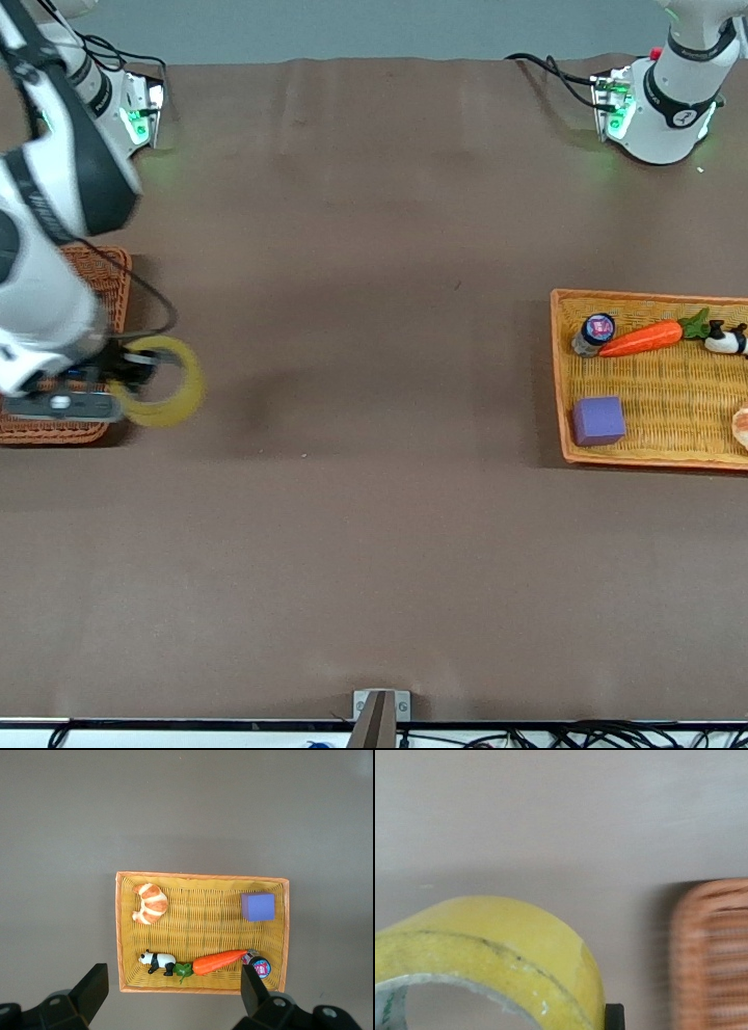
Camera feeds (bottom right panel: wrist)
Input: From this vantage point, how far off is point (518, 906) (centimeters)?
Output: 15cm
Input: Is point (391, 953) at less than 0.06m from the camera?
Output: no
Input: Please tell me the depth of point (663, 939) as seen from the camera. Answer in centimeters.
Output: 35cm
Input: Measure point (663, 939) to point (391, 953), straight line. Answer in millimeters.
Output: 283mm
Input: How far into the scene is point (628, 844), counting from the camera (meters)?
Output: 0.35m
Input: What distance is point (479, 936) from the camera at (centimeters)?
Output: 11cm
